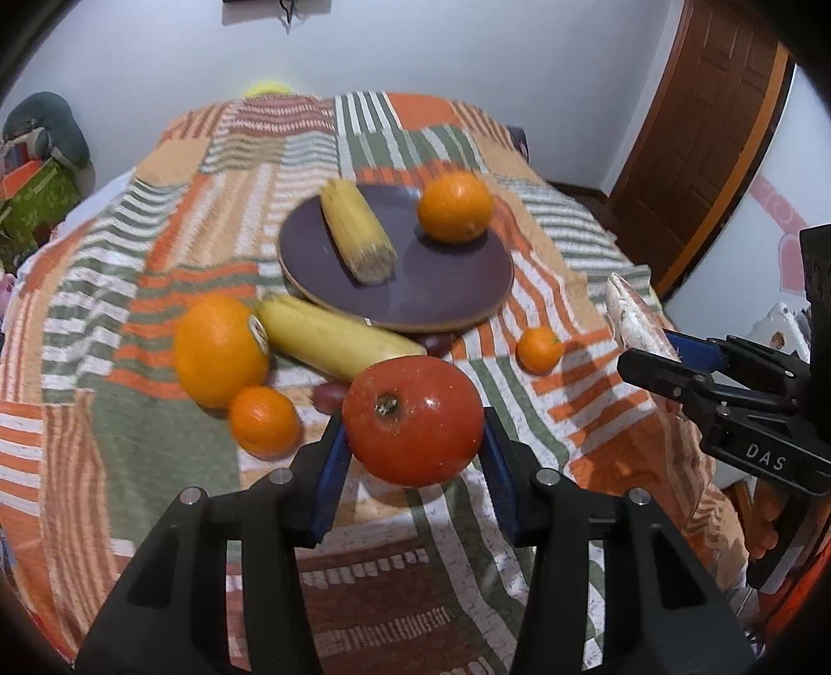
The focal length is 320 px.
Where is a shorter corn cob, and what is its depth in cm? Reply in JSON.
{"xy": [358, 239], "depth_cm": 21.5}
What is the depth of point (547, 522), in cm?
6.1
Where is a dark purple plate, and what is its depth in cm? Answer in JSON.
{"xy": [452, 291], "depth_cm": 24.5}
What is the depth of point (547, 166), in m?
1.62
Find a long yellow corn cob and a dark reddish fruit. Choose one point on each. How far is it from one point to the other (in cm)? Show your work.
Long yellow corn cob: at (335, 337), depth ~ 17.1 cm
Dark reddish fruit: at (328, 396), depth ~ 16.7 cm
Offset in the image plane ~ 3.2 cm
Depth offset = 17.1 - 16.7 = 0.4 cm
Total distance = sqrt(offset in the image plane**2 + depth offset**2) = sqrt(3.2**2 + 0.4**2) = 3.2 cm
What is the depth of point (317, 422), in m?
0.17
